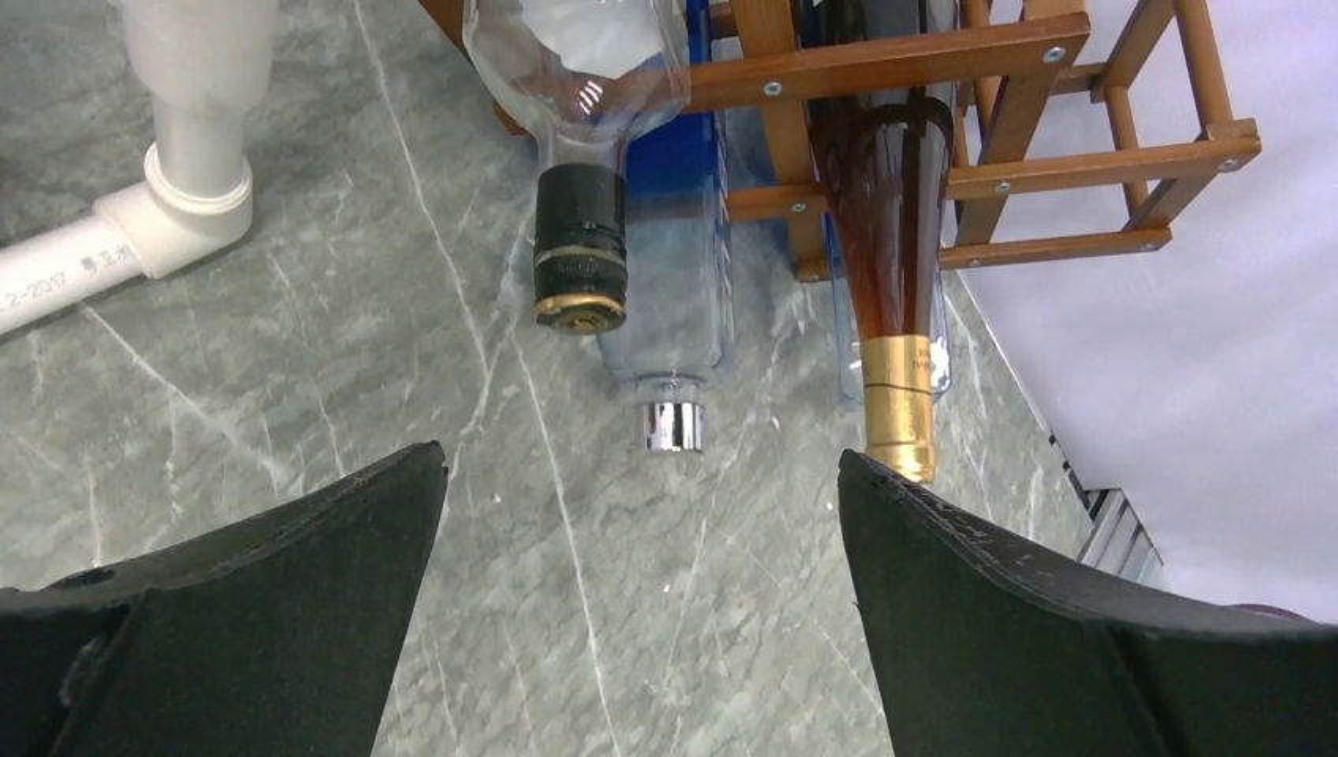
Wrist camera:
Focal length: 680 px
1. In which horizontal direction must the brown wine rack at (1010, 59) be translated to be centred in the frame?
left
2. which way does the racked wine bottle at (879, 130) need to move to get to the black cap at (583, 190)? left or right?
left
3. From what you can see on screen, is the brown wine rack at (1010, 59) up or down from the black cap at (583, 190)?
up
